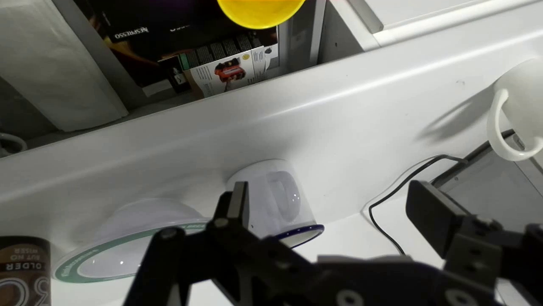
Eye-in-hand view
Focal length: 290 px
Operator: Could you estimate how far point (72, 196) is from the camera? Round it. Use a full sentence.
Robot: Point (72, 196) lies at roughly 9in from the camera.
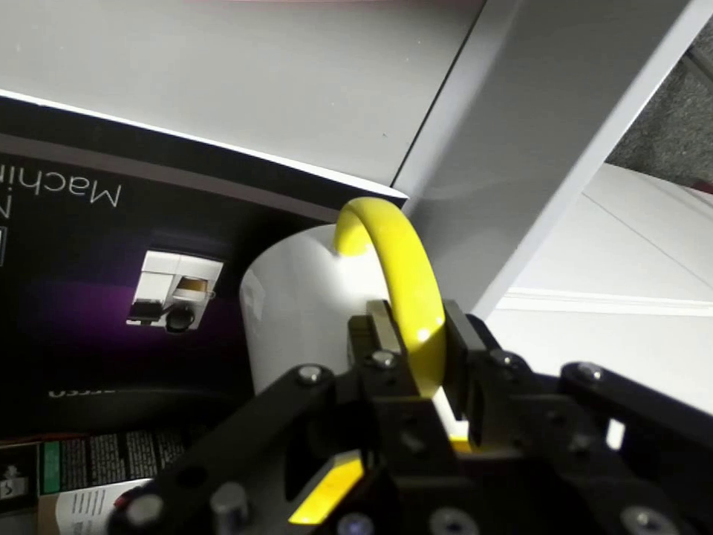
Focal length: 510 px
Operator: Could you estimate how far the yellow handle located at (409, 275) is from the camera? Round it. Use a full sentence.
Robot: The yellow handle located at (409, 275) lies at roughly 6in from the camera.
